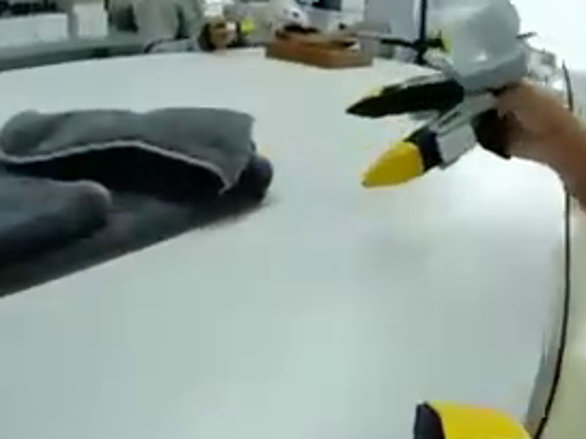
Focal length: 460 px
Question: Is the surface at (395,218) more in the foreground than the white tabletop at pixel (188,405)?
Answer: No

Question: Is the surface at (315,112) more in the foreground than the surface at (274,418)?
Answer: No

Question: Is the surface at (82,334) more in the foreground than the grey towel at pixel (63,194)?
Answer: Yes

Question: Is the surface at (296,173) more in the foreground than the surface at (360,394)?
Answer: No

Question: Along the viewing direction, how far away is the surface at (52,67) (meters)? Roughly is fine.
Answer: Approx. 1.02 m

